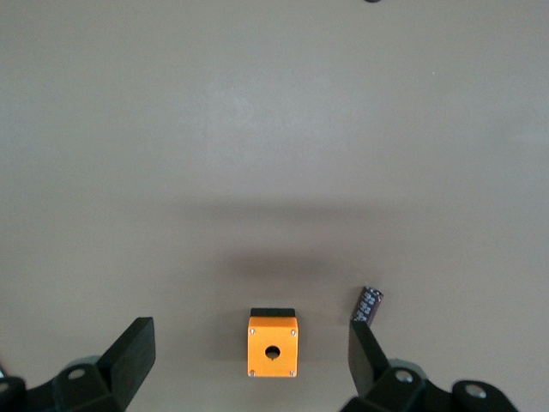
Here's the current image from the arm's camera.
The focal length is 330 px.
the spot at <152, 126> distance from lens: 48.5 cm
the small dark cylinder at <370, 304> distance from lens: 50.6 cm
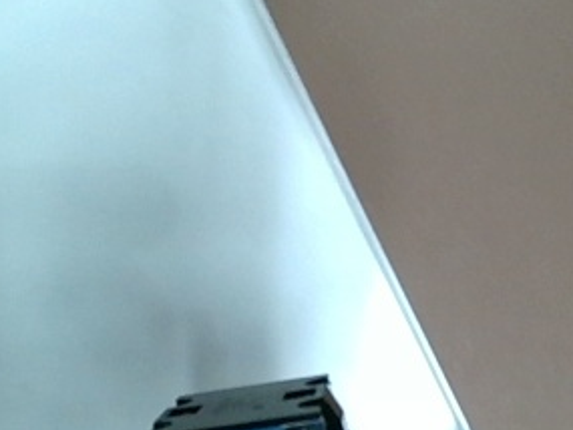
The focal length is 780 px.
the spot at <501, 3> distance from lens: 36.7 cm
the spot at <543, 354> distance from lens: 34.2 cm
